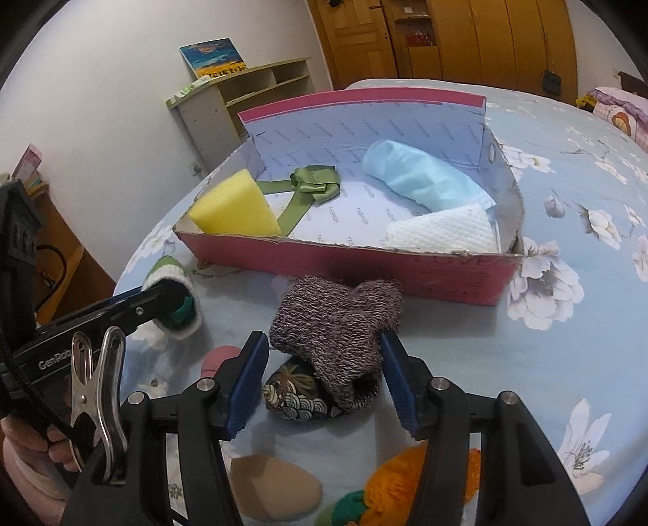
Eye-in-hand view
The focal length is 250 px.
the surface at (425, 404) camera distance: 6.8 centimetres
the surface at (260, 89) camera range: 133.3 centimetres
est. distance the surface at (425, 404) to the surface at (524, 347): 10.4 centimetres
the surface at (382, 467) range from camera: 7.6 centimetres
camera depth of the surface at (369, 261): 14.0 centimetres
